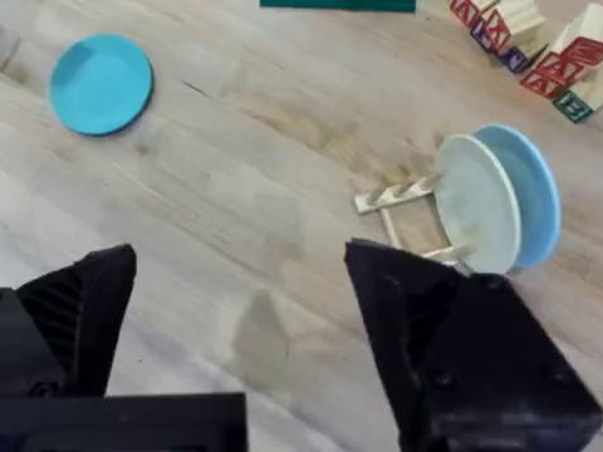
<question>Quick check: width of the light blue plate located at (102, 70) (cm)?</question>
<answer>11 cm or so.</answer>
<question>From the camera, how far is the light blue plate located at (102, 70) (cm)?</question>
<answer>It's about 50 cm away.</answer>
